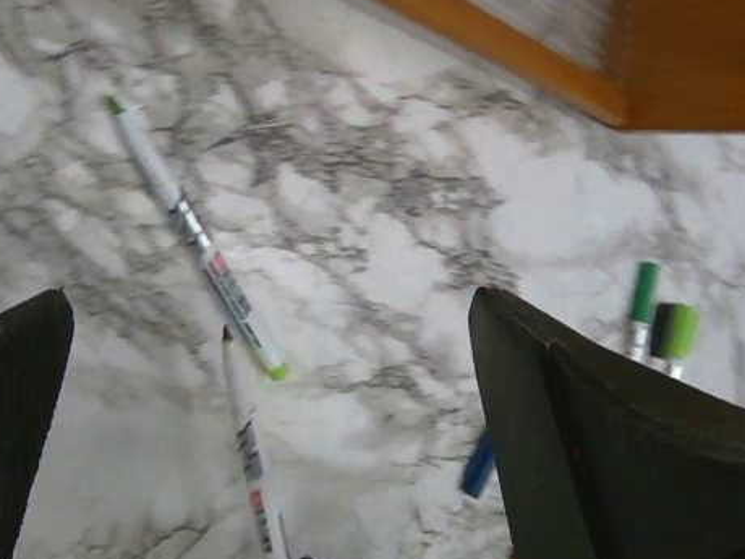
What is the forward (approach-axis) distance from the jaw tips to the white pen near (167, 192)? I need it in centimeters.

9.7 centimeters.

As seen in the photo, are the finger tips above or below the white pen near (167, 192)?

Below.

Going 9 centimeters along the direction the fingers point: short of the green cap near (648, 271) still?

Yes.

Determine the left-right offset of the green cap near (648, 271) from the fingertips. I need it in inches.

Right 9.8 inches.

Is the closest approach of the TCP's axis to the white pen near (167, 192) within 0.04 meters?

No.

